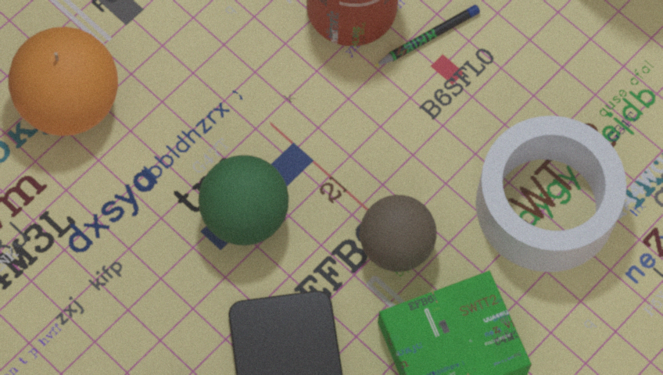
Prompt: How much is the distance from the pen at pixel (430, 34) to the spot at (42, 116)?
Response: around 0.31 m

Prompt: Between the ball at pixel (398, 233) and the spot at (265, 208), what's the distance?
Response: around 0.10 m

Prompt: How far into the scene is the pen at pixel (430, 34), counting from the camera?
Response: around 1.46 m

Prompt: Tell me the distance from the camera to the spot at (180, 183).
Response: around 1.42 m

